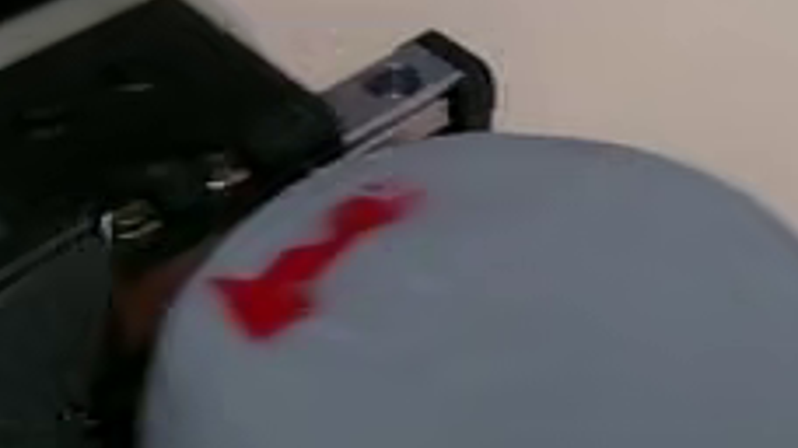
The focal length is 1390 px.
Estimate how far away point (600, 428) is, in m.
0.082
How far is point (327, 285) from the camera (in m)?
0.093
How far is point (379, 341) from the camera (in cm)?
8.8
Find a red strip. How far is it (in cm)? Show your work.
Location: (267, 299)
Edge pixels: (231, 316), (419, 201)
Size in the image = √((419 - 231)² + (316 - 201)²) = 220 px
Actual size ≈ 1.5 cm
Depth = focal length · actual size / size in the image = 1390 · 1.5 / 220 = 9.5 cm
